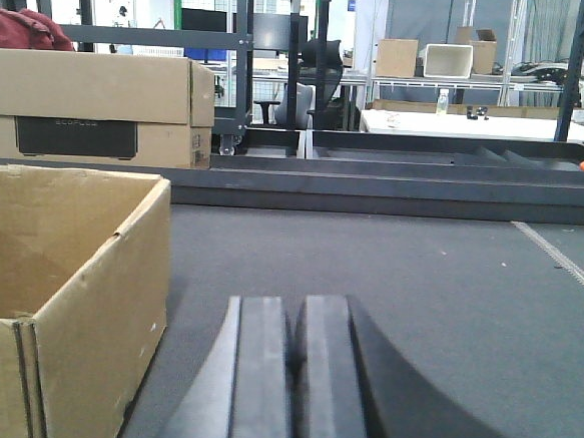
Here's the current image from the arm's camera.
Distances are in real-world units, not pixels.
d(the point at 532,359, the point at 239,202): 62 centimeters
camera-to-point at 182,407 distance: 8 centimeters
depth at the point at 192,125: 103 centimeters
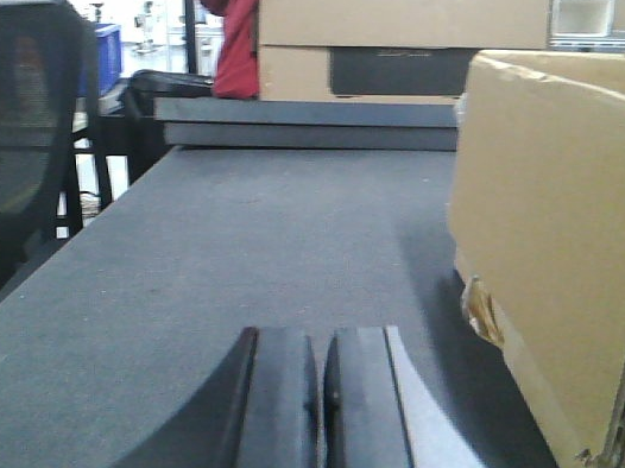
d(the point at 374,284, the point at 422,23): 54 centimeters
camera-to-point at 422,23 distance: 89 centimeters
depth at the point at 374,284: 52 centimeters
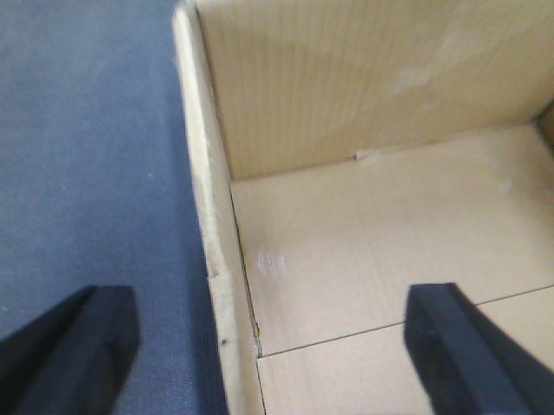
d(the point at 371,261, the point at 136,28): 37 centimeters
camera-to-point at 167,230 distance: 38 centimeters
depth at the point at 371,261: 35 centimeters
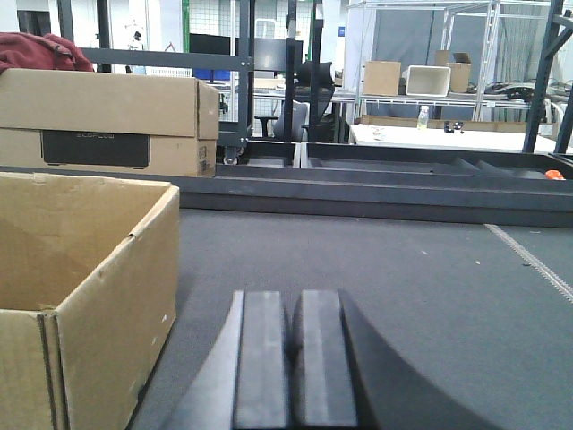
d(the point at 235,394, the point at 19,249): 63 centimeters
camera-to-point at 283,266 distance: 78 centimeters
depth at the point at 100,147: 101 centimeters
